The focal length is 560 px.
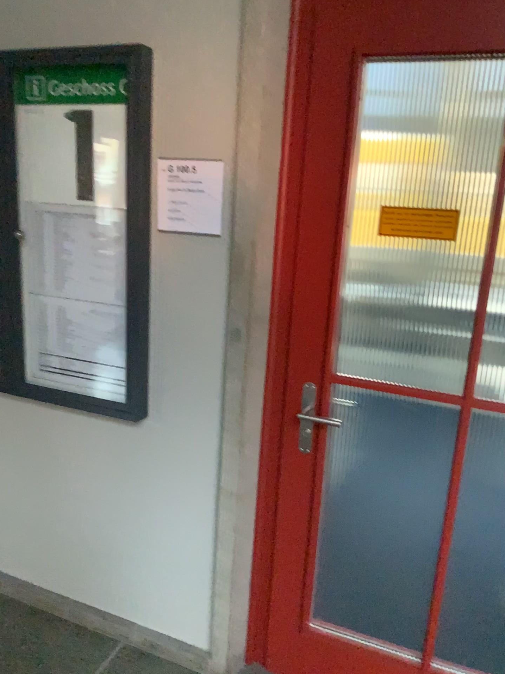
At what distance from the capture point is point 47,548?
7.15 feet

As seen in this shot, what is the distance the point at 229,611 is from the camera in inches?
75.9

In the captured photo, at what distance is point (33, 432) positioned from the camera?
209cm

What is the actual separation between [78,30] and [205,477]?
1438 mm

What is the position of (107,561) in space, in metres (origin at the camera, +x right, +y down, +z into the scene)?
(-0.53, 0.83, 2.08)

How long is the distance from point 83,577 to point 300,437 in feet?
3.49

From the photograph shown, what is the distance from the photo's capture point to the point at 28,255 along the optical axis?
6.24ft

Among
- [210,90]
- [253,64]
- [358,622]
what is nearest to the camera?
[253,64]

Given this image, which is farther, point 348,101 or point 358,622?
point 358,622

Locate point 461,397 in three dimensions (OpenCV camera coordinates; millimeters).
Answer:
(560, 162, 1502)

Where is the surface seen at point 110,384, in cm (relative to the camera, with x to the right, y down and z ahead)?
(-48, 16, 190)

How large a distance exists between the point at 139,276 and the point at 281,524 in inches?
36.2

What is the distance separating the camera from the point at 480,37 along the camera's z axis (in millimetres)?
1343

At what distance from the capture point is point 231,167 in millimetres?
1576

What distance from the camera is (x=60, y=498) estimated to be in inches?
82.8

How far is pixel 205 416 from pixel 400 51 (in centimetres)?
117

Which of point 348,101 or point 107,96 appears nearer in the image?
point 348,101

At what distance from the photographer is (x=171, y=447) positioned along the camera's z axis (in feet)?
6.11

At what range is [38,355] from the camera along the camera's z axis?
6.50 ft

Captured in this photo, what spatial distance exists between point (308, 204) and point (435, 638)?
1.37 m

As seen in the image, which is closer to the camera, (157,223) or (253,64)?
(253,64)

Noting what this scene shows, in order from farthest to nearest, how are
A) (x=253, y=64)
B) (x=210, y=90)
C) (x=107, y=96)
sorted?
(x=107, y=96) → (x=210, y=90) → (x=253, y=64)

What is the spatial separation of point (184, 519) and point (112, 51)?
1.48 meters
